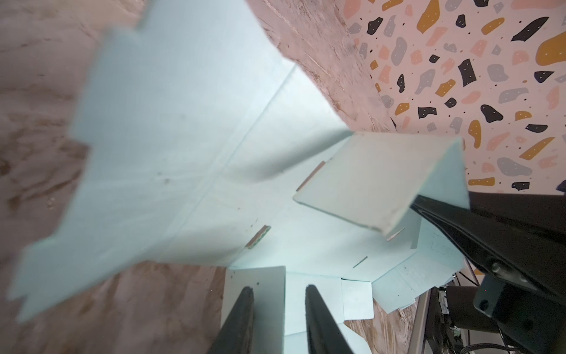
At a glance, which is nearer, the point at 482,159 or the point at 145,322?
the point at 145,322

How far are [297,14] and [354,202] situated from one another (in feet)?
1.36

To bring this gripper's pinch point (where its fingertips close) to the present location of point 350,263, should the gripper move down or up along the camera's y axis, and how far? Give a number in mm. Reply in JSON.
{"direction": "down", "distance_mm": 20}

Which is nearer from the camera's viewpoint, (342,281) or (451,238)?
(451,238)

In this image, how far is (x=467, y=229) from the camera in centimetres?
11.1

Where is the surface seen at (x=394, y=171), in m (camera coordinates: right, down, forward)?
(0.037, -0.004, 0.064)

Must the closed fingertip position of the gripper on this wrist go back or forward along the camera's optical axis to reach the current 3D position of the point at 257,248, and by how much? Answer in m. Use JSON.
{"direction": "forward", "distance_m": 0.029}

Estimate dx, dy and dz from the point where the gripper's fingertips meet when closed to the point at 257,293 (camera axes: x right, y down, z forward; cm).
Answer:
(-1.1, 0.1, 0.9)

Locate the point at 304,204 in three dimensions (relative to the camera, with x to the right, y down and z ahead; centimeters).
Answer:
(0.9, 0.6, 7.0)

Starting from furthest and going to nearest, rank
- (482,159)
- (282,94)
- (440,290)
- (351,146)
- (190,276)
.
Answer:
(482,159) > (440,290) > (190,276) > (351,146) > (282,94)

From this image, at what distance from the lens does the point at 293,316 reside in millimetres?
153

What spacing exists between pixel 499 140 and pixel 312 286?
67.2cm

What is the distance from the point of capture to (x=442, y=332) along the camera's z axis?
1.047 ft

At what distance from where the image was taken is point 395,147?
0.235 feet

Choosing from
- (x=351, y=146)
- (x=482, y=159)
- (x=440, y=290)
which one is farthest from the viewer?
(x=482, y=159)

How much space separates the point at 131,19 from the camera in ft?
0.52

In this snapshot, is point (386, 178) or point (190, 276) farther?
point (190, 276)

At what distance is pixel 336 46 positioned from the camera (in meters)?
0.44

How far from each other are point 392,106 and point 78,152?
690mm

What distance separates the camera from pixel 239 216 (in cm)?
9.8

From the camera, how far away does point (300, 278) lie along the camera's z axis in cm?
16.7

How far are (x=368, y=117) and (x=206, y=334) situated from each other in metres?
0.45

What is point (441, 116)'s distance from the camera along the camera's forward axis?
21.11 inches

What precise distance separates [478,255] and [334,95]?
0.976 ft

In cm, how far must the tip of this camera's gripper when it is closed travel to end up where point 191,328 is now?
6.8

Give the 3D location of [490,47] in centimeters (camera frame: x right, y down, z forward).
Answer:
(47.6, -29.4, 45.2)

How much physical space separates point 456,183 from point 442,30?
0.61 metres
